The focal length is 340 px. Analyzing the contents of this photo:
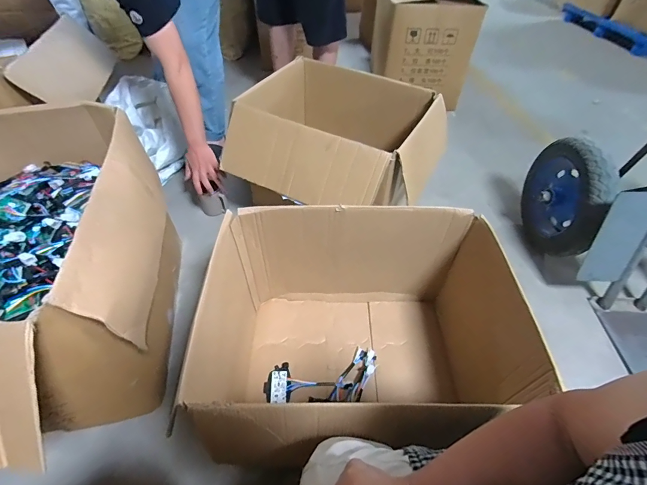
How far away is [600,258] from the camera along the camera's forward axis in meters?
0.993

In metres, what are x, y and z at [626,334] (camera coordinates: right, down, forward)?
(0.906, 0.276, 0.990)

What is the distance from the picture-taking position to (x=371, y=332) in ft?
3.264

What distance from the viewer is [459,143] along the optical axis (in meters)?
1.835

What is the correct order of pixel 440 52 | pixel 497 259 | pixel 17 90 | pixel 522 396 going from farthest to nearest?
pixel 440 52 > pixel 17 90 > pixel 497 259 > pixel 522 396

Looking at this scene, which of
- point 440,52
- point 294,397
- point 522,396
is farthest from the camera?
point 440,52

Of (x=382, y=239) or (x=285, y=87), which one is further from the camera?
(x=285, y=87)

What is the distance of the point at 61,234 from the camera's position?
2.432 ft

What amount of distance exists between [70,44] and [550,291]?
179.2cm

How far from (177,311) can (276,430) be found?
638mm

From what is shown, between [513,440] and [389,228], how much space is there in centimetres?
53.8

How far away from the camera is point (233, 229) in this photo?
791 millimetres

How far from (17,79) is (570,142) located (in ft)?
5.349

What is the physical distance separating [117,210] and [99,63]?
92.0 centimetres

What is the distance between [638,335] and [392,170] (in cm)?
89.6

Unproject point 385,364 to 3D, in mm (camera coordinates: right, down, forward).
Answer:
(171, 337, 936)

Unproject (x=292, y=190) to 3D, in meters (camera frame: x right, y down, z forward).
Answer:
(-0.088, -0.151, 0.987)

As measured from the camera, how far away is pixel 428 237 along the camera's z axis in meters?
0.851

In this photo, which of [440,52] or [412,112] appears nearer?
[412,112]

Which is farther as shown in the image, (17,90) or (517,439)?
(17,90)

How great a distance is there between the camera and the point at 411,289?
1018 mm

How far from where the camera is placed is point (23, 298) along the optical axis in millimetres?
643

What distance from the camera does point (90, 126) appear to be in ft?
3.035
